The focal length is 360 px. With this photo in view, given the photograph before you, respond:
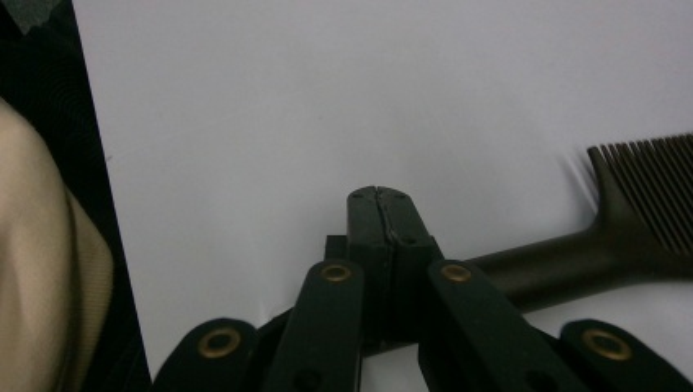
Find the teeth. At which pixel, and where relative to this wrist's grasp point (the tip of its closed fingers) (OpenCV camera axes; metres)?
[652,188], offset (0.082, -0.009, -0.008)

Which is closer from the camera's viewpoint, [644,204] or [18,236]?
[644,204]

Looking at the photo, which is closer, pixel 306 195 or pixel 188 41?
pixel 306 195

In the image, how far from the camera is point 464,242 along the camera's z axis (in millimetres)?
120

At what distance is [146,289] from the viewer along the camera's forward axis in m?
0.117

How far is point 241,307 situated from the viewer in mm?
114

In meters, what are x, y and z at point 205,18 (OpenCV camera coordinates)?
(-0.061, -0.076, 0.153)

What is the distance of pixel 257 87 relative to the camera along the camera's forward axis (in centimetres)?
14.1

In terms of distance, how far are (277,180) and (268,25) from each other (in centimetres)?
7.1

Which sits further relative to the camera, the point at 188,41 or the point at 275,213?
the point at 188,41

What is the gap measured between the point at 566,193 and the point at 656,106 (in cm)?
5.4

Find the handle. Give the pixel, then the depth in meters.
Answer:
[554,270], 0.088 meters

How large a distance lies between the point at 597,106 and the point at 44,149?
0.256 m

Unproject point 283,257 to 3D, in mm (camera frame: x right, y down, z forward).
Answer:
(-21, 21, 119)

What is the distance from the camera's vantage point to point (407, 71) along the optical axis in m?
0.142

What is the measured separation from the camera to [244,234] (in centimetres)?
12.2

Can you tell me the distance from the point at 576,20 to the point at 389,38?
80 mm

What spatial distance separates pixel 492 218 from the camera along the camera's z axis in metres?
0.122

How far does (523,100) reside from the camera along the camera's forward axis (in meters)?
0.137
